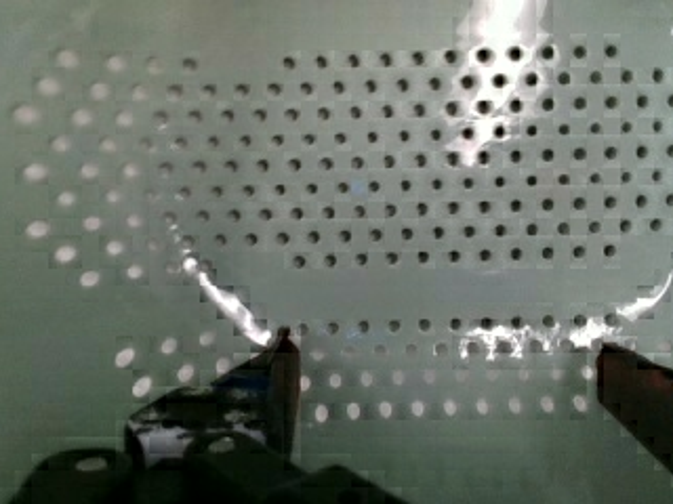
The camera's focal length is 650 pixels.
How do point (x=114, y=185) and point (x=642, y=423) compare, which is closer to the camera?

point (x=642, y=423)

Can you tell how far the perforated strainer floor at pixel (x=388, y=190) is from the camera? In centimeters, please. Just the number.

18.0

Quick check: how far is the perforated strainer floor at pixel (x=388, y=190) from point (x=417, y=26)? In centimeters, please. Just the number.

4.6

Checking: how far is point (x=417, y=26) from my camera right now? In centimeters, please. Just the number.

17.8

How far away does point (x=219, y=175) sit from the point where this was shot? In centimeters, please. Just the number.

18.0

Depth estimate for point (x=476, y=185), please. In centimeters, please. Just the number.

18.1

